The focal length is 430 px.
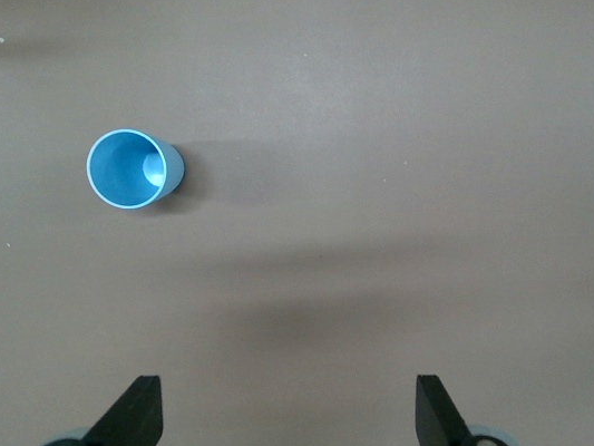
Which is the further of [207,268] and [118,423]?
[207,268]

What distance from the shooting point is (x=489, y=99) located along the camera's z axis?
0.503 m

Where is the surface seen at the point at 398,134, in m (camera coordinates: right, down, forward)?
(0.122, -0.107, 0.515)

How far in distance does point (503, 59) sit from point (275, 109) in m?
0.275

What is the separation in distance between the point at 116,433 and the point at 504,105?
1.723 feet

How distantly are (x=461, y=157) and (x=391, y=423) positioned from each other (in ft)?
1.204

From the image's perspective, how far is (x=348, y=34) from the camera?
0.497 meters

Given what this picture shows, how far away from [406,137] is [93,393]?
0.529 meters

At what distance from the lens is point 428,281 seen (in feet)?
1.793

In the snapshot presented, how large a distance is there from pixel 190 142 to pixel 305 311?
25.6 cm

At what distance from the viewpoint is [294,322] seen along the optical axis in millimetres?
563

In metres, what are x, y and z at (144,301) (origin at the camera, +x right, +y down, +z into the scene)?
(-0.196, 0.101, 0.565)

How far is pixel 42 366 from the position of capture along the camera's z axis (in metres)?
0.586

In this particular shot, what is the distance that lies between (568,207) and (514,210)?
69 mm

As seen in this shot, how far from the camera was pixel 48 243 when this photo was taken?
0.555 meters

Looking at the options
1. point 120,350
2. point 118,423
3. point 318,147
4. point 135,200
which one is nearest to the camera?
point 118,423

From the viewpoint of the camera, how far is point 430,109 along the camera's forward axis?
50.8 centimetres

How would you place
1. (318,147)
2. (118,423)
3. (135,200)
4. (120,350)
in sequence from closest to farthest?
(118,423), (135,200), (318,147), (120,350)

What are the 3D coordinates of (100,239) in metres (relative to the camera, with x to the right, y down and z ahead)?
(-0.246, 0.020, 0.552)

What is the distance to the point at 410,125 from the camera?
1.682 ft

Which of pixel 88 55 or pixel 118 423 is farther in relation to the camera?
pixel 88 55

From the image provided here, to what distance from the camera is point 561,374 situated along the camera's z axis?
56.3 cm
